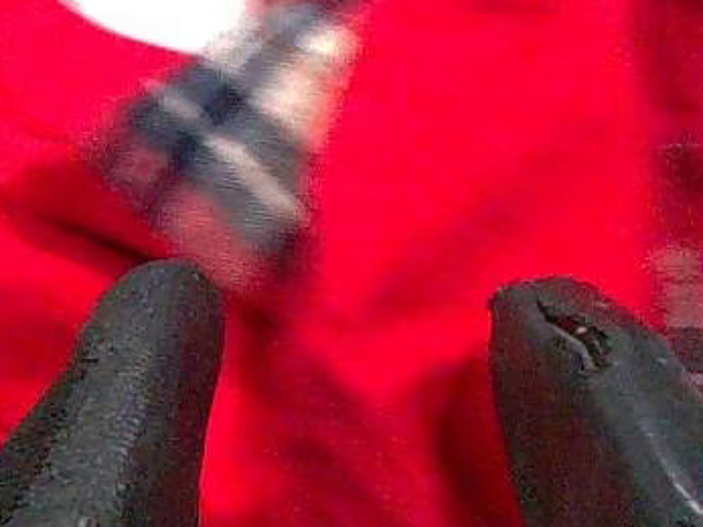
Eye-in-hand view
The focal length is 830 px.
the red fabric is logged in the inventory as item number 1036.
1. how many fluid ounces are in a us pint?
there are 16 fluid ounces in a us pint.
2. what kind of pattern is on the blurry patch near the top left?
plaid or checked stripes
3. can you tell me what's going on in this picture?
two dark gripper fingers, one with a torn tip, are pointed at rumpled bright red fabric with a blurry plaid patch on it.
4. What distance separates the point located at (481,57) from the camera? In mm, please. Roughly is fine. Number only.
121
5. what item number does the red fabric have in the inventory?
the red fabric is item number 1036.
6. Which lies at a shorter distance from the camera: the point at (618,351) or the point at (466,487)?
point at (618,351)
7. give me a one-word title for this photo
fabric
